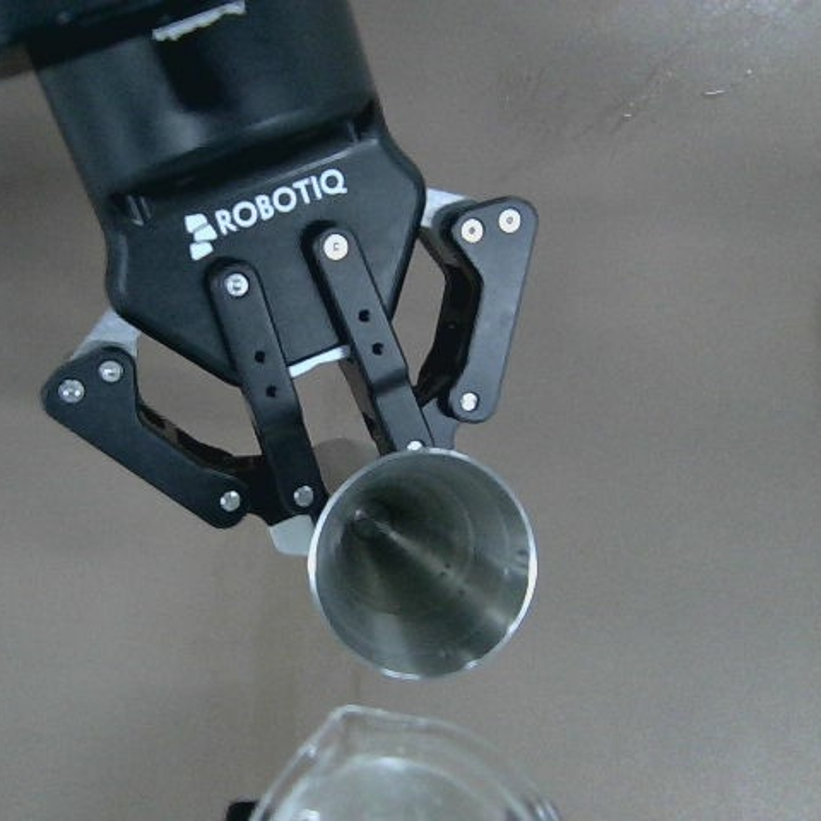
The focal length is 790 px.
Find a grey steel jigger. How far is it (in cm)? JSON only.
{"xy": [425, 551], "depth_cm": 19.2}
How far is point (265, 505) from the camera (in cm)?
19.8
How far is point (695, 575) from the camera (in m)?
0.364
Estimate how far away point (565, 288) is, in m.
0.384
